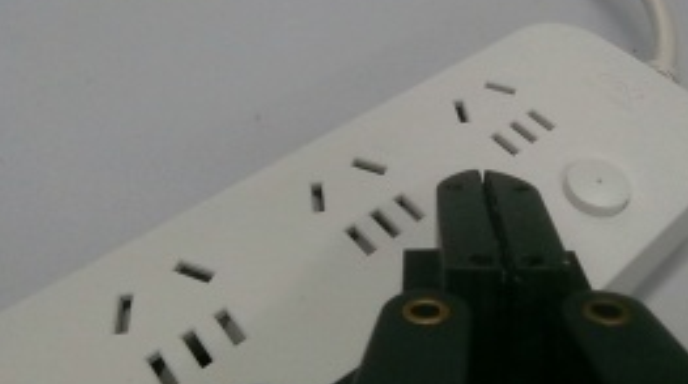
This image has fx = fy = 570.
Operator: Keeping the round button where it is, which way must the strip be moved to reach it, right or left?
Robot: right
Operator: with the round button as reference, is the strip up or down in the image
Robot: down
